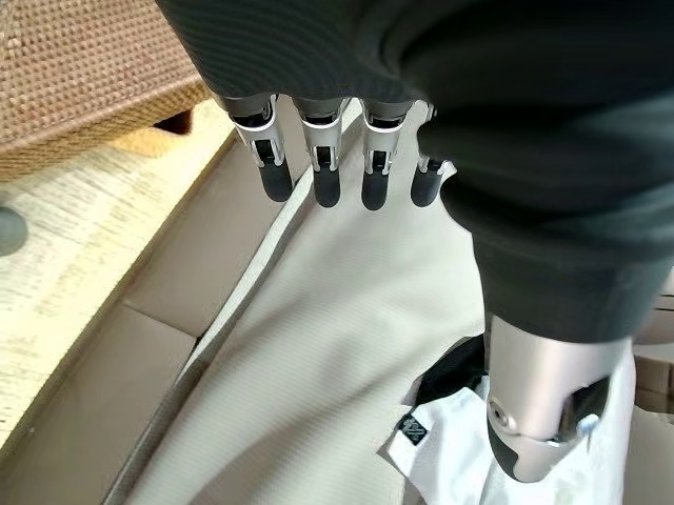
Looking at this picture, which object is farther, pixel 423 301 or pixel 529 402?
pixel 423 301

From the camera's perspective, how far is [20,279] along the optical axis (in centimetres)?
40.8

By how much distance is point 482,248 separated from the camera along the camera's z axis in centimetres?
6.4

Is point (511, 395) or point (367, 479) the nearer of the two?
point (511, 395)

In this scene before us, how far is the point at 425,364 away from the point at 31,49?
487 millimetres

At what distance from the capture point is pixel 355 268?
325 millimetres

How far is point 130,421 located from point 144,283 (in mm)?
126

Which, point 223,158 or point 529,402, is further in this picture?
point 223,158

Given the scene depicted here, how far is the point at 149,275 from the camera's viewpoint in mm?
329

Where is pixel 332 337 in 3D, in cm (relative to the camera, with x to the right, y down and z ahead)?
(-1.6, 5.6, 29.7)

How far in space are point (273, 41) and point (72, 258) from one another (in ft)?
1.695

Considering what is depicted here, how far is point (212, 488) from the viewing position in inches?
10.50

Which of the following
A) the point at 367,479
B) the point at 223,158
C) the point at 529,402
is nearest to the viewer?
the point at 529,402

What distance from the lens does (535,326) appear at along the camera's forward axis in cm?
6.2

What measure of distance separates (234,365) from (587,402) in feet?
0.930

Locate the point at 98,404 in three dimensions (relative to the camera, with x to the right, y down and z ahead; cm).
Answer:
(-22.2, 11.4, 29.4)

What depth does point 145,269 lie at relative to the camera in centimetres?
33.4

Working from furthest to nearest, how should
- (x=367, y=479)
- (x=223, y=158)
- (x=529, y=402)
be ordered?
1. (x=223, y=158)
2. (x=367, y=479)
3. (x=529, y=402)

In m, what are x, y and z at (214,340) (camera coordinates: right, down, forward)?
(-0.138, 0.066, 0.338)

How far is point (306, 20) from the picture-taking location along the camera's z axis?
6.1 cm

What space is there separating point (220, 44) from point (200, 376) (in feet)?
1.008

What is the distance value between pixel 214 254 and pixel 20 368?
303mm

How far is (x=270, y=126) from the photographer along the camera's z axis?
0.414 feet
